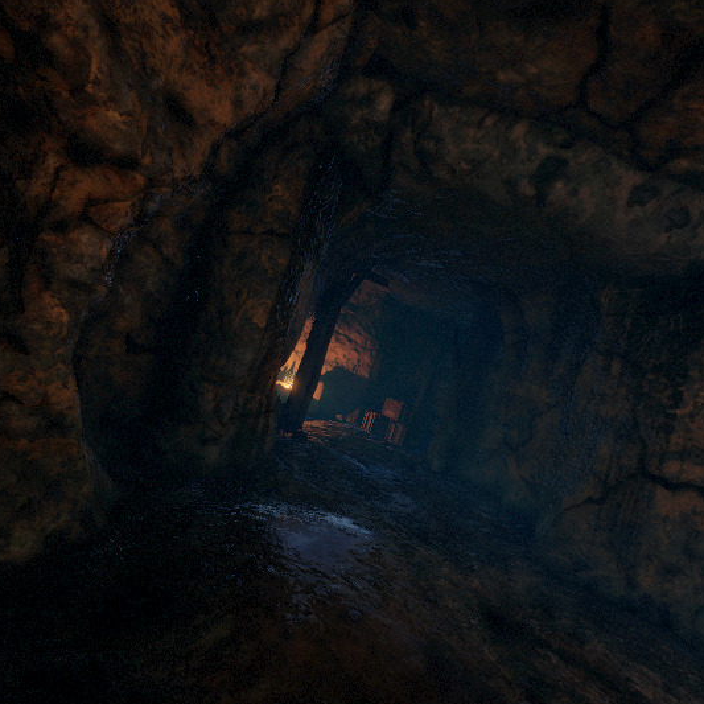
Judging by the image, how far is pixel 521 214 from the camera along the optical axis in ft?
19.6

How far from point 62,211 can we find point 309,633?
3.19 metres

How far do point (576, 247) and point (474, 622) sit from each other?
516 cm

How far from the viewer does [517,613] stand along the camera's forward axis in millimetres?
4245

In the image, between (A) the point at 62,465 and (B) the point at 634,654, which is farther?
(B) the point at 634,654

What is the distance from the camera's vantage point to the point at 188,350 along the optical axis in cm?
485

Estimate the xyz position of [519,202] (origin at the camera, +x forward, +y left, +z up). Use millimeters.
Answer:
(5688, -2232, 2008)

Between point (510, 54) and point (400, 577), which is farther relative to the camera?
point (510, 54)

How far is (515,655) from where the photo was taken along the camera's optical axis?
349 cm

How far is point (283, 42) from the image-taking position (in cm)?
365

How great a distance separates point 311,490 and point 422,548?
1611 mm

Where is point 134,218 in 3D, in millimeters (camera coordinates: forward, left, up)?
(3280, 1763, 1080)

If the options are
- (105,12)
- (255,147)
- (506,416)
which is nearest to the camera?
(105,12)

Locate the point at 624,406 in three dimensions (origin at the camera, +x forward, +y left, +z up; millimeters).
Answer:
(6228, -3834, -750)

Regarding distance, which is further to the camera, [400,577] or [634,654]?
[634,654]

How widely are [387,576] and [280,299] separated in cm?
327

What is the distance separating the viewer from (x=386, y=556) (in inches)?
165

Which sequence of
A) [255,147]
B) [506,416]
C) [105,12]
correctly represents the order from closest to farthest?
[105,12], [255,147], [506,416]

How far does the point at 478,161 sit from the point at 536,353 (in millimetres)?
4765

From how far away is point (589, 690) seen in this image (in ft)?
11.2

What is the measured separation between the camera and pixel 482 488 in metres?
10.5

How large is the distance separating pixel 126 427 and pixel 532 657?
4.47 metres

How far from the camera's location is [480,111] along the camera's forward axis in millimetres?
5050
